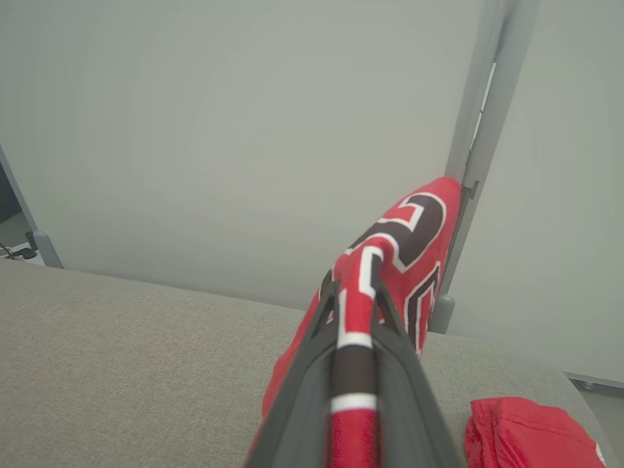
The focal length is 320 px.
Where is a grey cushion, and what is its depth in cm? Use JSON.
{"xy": [104, 371], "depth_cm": 34.0}
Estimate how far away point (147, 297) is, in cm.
46.6
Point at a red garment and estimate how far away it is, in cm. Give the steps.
Position in the image: (523, 434)
Edges: (466, 432), (585, 432)
Apparent size = 585 − 466 = 119 px
Actual size ≈ 10.1 cm
Distance from the camera = focal length × actual size / apparent size = 320 × 10.1 / 119 = 27.2 cm
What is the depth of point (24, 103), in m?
0.620
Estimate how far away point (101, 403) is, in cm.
30.6
